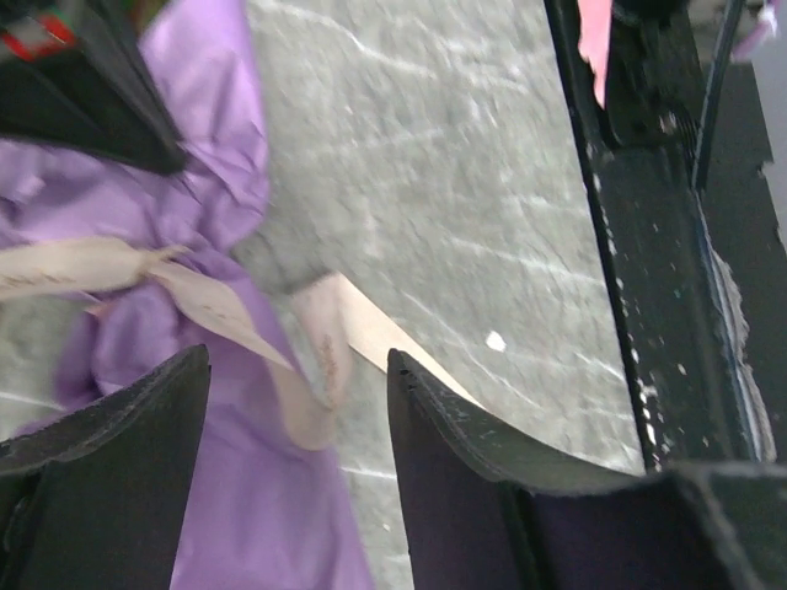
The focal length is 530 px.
**Question:** If the left and right halves of the photo were swapped, would the part of the paper at [217, 516] end up in the right half?
(A) yes
(B) no
**Answer:** A

**Question:** Relative to the gripper in the camera image, which side does the cream ribbon at [20, 272] leave unoccupied, right or left?
(A) right
(B) left
**Answer:** A

